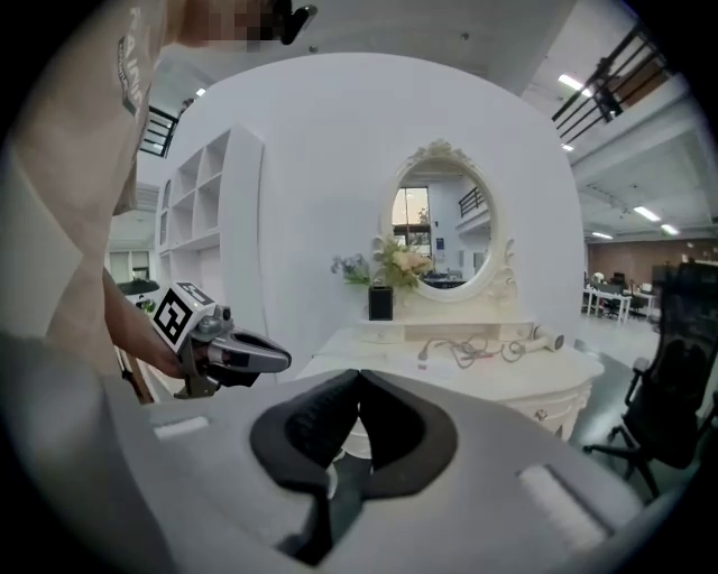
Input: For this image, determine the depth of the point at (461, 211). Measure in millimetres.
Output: 681 mm
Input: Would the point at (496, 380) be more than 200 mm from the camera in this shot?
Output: Yes
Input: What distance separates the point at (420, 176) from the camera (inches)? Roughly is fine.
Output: 27 in
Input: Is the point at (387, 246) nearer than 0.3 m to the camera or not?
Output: No
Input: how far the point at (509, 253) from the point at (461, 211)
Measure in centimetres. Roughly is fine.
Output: 29 cm
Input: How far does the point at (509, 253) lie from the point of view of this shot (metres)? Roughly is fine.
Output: 0.60 m
